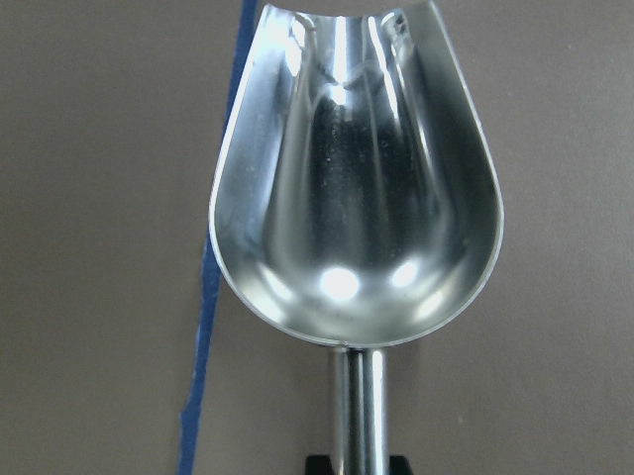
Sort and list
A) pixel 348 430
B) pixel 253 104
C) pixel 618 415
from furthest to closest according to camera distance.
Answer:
pixel 618 415, pixel 253 104, pixel 348 430

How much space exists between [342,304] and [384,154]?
65mm

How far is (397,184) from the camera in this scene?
185mm

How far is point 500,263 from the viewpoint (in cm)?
22.0

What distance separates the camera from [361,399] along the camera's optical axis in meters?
0.160

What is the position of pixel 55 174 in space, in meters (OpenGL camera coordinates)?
(-0.131, 0.031, -0.229)

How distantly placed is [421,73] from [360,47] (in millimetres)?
29

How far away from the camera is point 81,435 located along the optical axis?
8.31 inches

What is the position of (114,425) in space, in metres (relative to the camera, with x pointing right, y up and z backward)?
(-0.094, -0.088, -0.211)

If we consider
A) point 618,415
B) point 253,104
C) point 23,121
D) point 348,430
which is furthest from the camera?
point 23,121

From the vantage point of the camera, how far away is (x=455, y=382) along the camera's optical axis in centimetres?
21.2

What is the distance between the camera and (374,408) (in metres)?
0.159

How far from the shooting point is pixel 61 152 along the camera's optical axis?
0.230 m

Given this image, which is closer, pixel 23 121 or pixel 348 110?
pixel 348 110

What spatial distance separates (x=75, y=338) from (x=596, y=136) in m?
0.273

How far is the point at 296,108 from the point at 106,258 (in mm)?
118

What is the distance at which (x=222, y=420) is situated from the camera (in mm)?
211

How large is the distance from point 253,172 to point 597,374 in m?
0.182

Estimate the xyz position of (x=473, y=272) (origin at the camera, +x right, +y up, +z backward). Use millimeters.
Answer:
(57, -13, -168)

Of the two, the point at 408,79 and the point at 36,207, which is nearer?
the point at 408,79

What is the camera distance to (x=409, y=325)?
0.161 m

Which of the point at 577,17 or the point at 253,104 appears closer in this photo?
the point at 253,104

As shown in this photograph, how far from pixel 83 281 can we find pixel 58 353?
0.116 feet
